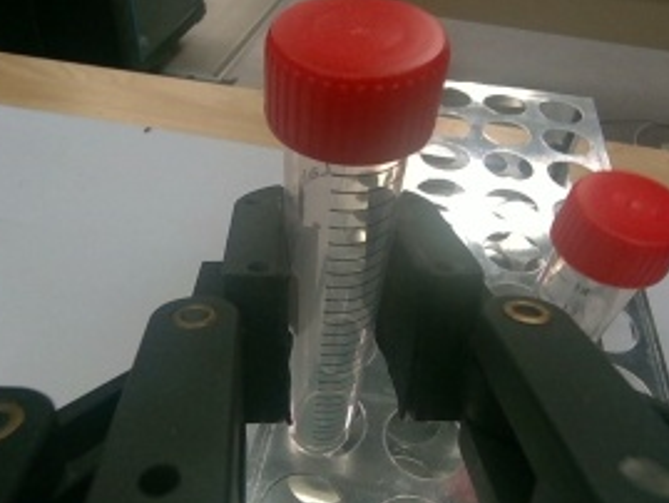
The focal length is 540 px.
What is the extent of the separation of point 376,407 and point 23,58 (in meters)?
0.46

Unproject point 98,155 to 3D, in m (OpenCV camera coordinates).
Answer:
(-0.143, -0.058, 0.315)

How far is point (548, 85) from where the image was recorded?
73.23 inches

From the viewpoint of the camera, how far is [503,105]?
0.24 metres

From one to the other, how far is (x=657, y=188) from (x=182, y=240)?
0.22 meters

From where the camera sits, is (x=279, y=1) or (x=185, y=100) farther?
(x=279, y=1)

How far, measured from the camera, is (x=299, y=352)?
91 mm

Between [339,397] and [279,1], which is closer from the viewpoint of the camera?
[339,397]

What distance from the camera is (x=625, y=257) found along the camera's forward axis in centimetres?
9.6

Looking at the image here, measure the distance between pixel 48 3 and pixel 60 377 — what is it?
136.2cm

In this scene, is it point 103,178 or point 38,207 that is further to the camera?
point 103,178

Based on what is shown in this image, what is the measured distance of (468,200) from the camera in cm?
19.5

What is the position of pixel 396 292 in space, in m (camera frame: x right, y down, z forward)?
(0.009, 0.006, 0.083)

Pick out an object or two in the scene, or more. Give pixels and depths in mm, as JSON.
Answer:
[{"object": "red-capped tube", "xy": [341, 302], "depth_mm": 79}, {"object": "metal rack", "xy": [508, 128], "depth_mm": 232}]

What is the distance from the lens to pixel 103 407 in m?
0.07

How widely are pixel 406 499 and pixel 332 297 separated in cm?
5.8

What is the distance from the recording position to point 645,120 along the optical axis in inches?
68.32

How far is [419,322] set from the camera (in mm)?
79
